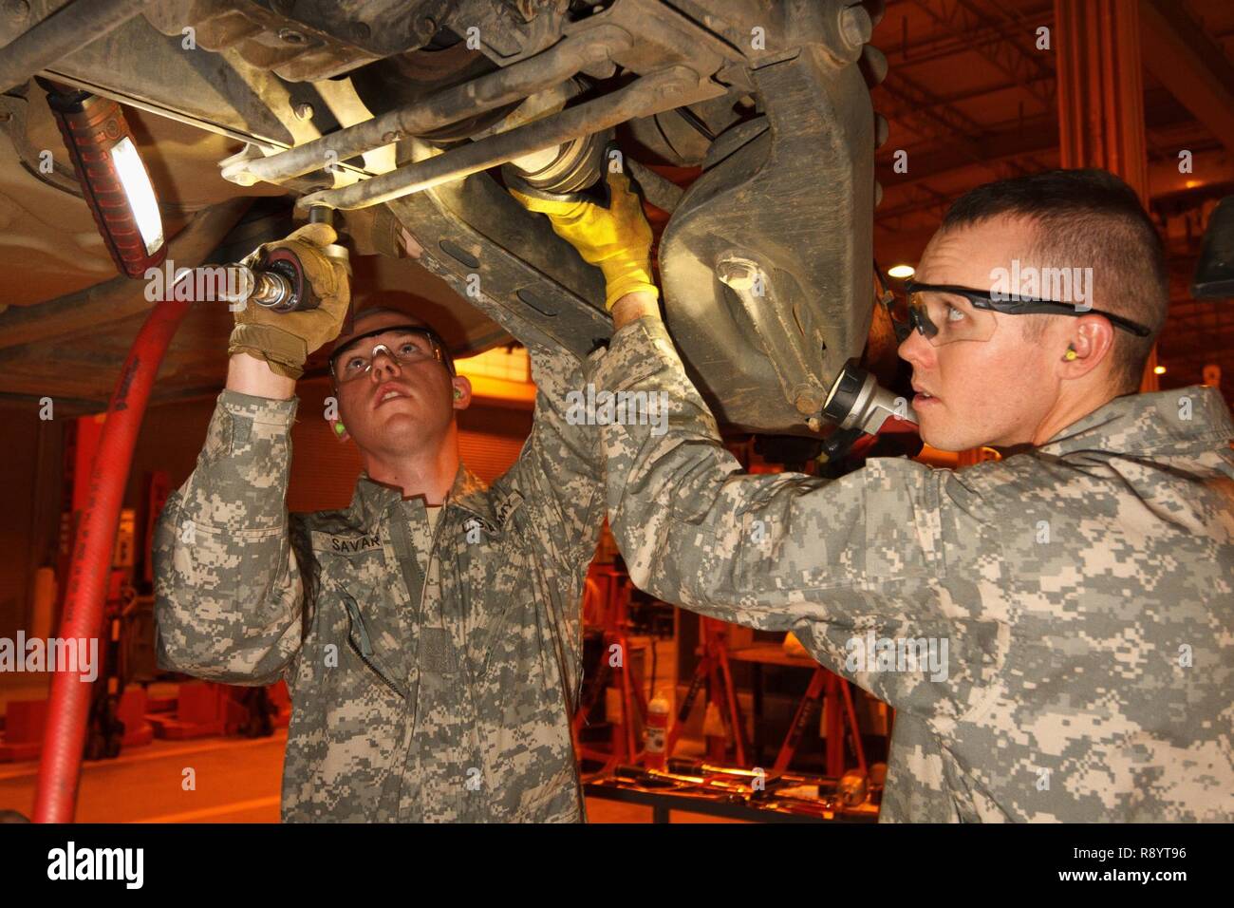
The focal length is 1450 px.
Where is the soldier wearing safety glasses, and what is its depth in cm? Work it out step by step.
Pixel: (387, 575)
Edges: (279, 243), (481, 817)
Apparent span = sqrt((481 - 279)^2 + (817 - 243)^2) = 609 px
True span ≈ 90.4 cm
Depth = focal length * true span / apparent span = 1450 * 90.4 / 609 = 215.2 cm
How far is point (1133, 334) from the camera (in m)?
1.604
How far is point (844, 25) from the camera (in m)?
1.556
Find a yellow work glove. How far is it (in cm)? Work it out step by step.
Pixel: (295, 325)
Edges: (267, 364), (333, 229)
Apparent span = sqrt((333 - 267)^2 + (364 - 229)^2) = 150 px
True span ≈ 19.6 cm
Depth = focal length * true span / apparent span = 1450 * 19.6 / 150 = 189.5 cm
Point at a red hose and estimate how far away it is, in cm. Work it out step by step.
Pixel: (98, 562)
Edges: (42, 822), (168, 292)
Apparent span = sqrt((168 - 42)^2 + (822 - 292)^2) = 545 px
True span ≈ 67.6 cm
Depth = focal length * true span / apparent span = 1450 * 67.6 / 545 = 179.9 cm
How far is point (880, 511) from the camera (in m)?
1.518
